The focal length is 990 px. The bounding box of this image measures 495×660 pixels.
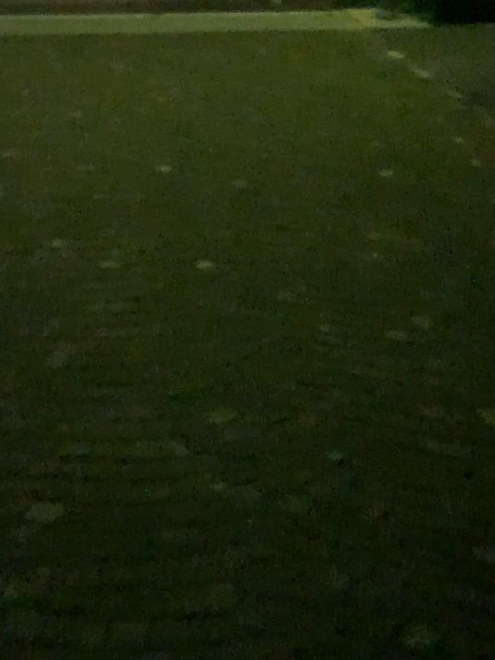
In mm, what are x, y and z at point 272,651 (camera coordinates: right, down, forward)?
(61, 788, 2447)

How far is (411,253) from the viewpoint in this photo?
448cm

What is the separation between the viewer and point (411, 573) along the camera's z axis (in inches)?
106

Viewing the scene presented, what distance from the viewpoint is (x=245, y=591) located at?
2.63 meters

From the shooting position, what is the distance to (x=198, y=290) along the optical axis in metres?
4.12

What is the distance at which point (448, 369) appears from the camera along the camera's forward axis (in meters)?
3.61

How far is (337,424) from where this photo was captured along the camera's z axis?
3.30 metres

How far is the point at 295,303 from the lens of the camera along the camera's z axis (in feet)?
13.2

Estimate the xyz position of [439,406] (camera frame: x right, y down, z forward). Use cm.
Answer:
(65, 26, 340)

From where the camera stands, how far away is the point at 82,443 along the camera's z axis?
3.15 metres

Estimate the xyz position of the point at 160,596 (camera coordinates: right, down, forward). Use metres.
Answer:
(-0.22, 0.69, 2.60)

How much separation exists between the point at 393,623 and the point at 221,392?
45.3 inches

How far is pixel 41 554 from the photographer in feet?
8.86
